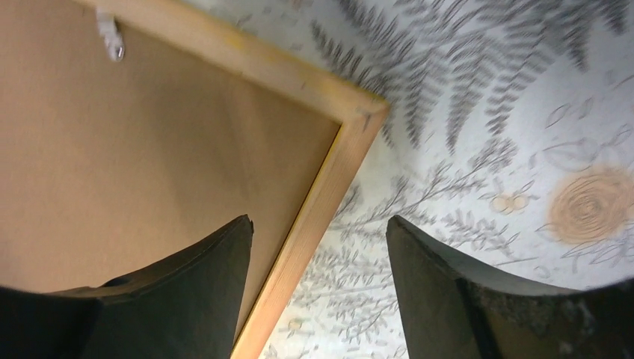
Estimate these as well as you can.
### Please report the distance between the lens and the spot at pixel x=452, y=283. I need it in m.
About 0.075 m from the camera.

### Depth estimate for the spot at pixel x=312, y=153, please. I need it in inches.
6.3 in, roughly.

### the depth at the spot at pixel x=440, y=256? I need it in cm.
9.3 cm.

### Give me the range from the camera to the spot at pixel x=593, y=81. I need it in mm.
Depth: 147 mm.

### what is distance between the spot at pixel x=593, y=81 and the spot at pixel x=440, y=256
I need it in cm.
12.6 cm or so.

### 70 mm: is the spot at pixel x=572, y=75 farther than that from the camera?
yes

